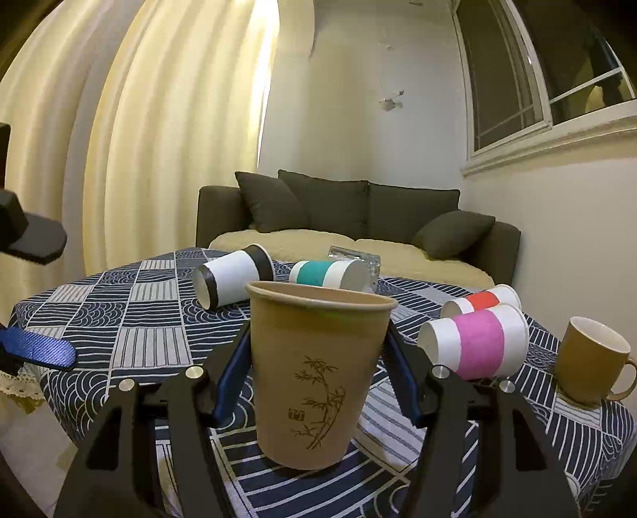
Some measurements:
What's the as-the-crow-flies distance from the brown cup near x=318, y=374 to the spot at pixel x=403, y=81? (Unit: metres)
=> 1.809 m or so.
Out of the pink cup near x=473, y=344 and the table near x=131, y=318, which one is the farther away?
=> My answer is the table.
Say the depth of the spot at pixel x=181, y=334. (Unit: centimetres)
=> It's 21.5 cm away.
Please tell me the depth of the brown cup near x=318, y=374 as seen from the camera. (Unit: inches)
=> About 3.2 in.
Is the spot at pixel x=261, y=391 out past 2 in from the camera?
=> yes
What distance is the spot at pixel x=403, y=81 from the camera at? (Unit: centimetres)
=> 122.1 cm or so.
